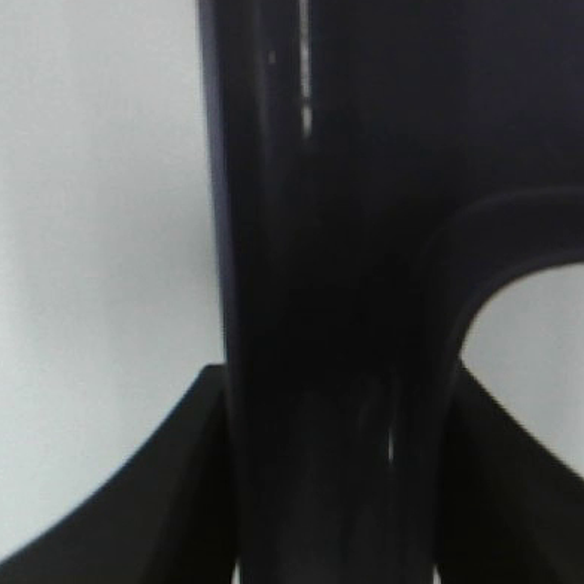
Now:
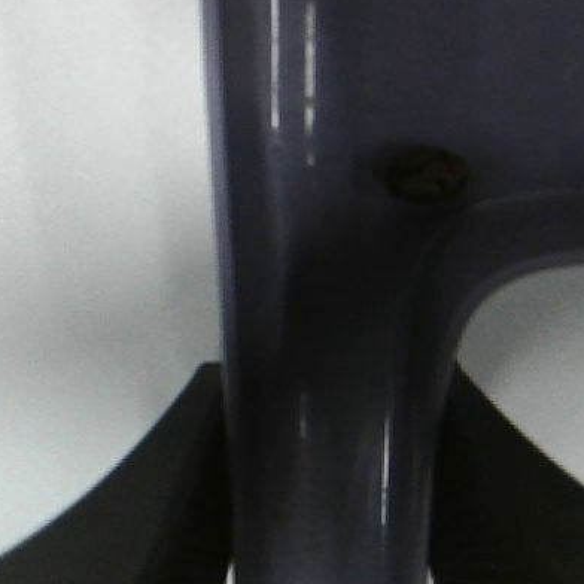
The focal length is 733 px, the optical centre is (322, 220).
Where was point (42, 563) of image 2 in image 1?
on the gripper
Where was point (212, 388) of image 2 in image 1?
on the gripper
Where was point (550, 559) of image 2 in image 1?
on the gripper
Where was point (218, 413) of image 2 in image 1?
on the gripper
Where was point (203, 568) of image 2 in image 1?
on the gripper
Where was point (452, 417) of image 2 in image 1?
on the gripper
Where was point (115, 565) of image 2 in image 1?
on the gripper
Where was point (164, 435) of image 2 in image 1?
on the gripper
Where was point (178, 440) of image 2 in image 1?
on the gripper
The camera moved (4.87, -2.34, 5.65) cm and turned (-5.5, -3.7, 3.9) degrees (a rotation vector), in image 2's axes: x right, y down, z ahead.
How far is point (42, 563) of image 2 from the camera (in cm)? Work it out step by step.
In image 1: it moves with the camera, so can't triangulate
Estimated depth ≈ 6.8 cm
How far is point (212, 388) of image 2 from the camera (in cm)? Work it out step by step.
In image 1: it moves with the camera, so can't triangulate
Estimated depth ≈ 10.6 cm
